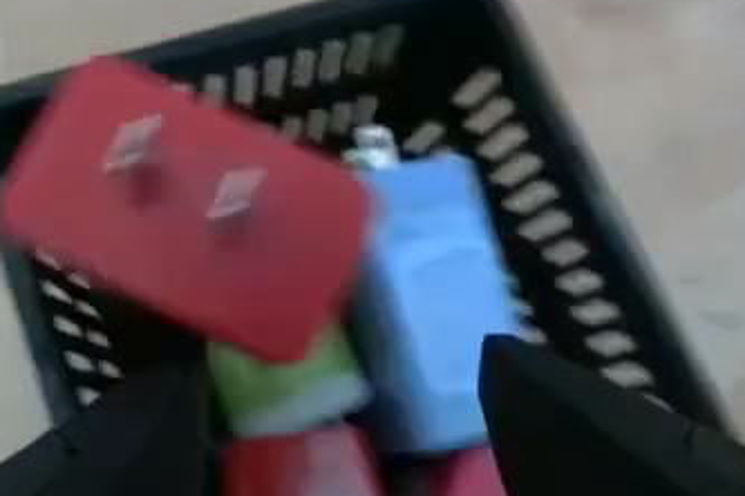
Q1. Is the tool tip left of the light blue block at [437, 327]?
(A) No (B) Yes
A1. (B) Yes

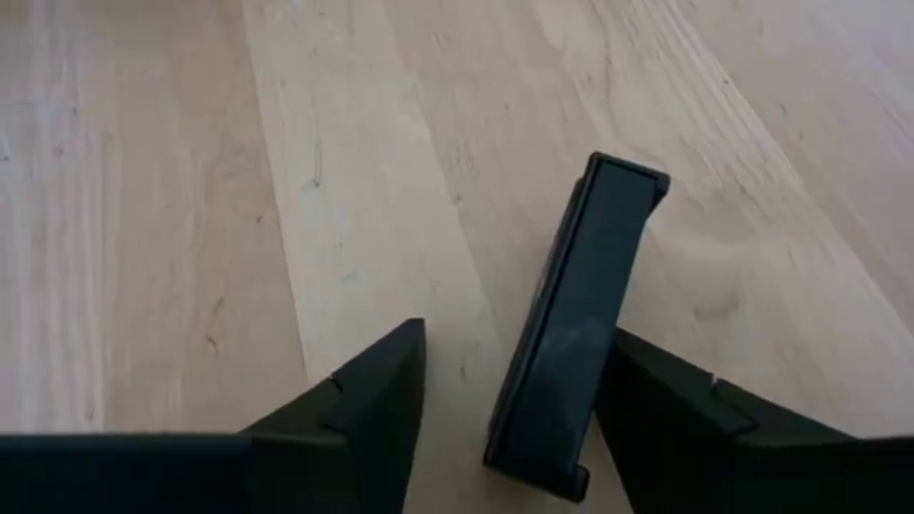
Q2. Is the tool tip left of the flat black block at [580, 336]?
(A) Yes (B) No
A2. (A) Yes

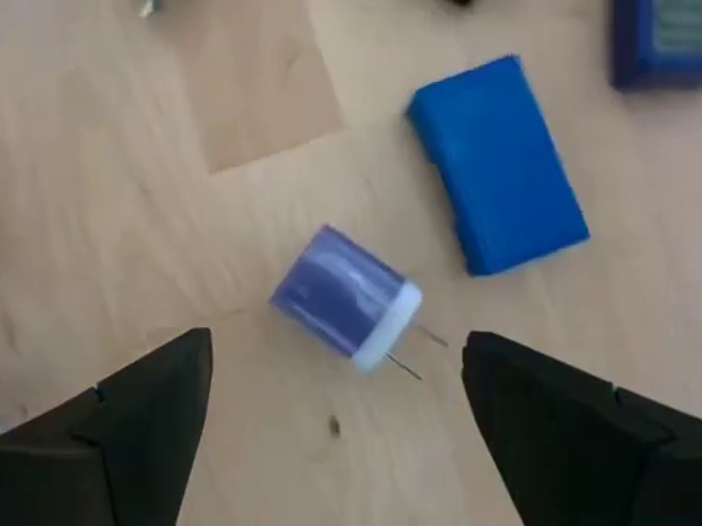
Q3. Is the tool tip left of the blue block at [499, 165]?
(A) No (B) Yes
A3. (B) Yes

